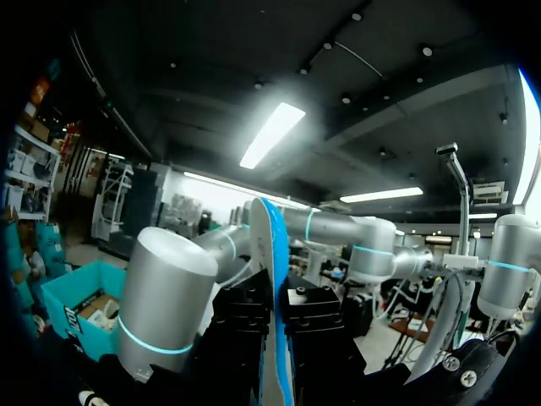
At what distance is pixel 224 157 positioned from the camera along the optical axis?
4262 mm

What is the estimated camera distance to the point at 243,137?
3246mm

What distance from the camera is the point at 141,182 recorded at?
141.2 centimetres

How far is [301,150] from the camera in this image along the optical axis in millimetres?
3202

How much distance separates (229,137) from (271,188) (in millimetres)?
1996

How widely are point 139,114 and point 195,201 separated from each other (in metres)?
2.799

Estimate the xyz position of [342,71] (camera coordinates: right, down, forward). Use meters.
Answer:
(0.751, -1.527, 1.466)

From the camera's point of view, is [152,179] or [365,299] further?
[365,299]

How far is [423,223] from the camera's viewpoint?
398.6cm

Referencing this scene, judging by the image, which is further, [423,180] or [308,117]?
[423,180]

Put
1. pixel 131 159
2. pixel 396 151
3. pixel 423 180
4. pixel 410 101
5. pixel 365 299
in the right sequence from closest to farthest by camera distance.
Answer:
1. pixel 410 101
2. pixel 365 299
3. pixel 396 151
4. pixel 423 180
5. pixel 131 159

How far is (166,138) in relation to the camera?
3667 mm

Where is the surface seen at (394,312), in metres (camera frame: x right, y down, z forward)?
(2.091, 1.844, 2.231)

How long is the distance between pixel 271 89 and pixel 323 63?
81.1 cm

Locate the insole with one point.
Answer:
(275, 279)

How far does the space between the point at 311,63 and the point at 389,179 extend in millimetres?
2997

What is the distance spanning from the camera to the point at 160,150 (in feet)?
12.654

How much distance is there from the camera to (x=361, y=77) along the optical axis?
1.450 meters
